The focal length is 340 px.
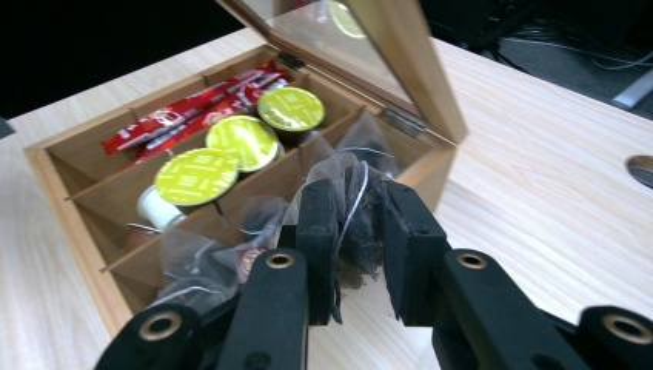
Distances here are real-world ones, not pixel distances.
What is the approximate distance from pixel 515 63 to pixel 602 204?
1.616 m

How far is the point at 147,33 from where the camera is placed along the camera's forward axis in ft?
2.248

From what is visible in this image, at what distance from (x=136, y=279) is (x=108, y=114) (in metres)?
0.154

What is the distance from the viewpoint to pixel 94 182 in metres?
0.290

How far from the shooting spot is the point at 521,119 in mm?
370

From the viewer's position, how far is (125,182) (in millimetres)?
236

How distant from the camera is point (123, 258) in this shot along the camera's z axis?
186mm

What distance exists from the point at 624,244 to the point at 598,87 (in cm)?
163.3

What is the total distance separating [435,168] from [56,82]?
0.728 metres

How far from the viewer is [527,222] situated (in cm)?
28.1

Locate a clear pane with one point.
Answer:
(322, 36)

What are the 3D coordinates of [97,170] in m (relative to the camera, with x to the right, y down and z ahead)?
(-0.196, -0.012, 0.286)

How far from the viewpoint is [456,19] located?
1585 millimetres

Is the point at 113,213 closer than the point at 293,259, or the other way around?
the point at 293,259

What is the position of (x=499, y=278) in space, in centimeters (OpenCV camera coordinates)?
(3.3, 1.8, 6.3)

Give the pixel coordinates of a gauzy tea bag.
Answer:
(356, 224)

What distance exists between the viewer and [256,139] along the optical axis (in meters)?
0.258

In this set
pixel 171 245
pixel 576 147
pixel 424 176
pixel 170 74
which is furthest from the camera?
pixel 170 74

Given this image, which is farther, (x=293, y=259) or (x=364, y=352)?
(x=364, y=352)
